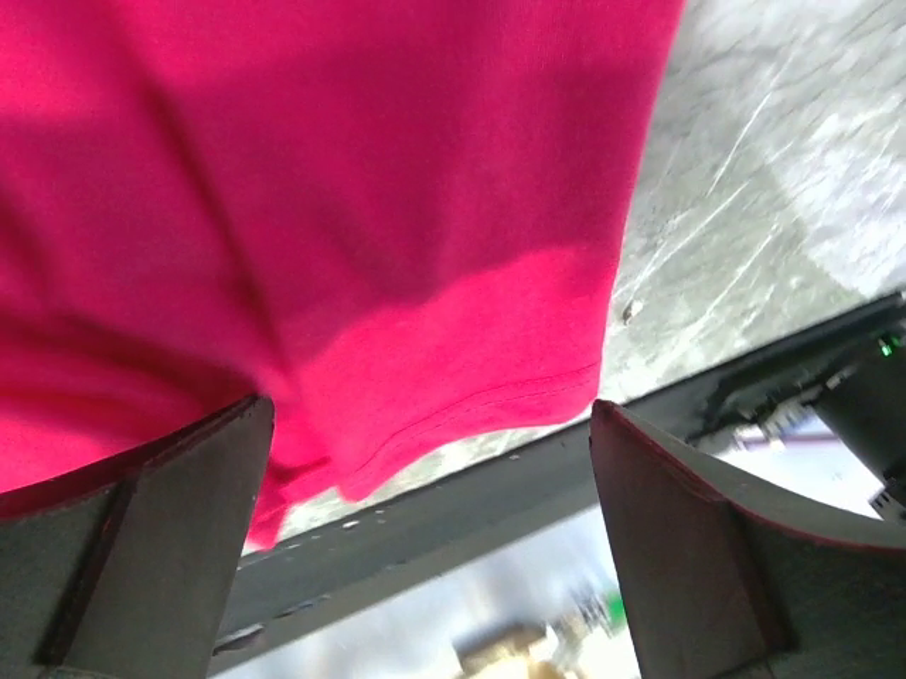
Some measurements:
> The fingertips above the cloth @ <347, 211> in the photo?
No.
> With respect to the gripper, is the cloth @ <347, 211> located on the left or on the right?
Left, no doubt.
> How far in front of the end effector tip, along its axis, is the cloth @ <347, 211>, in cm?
About 1.2 cm, forward only.
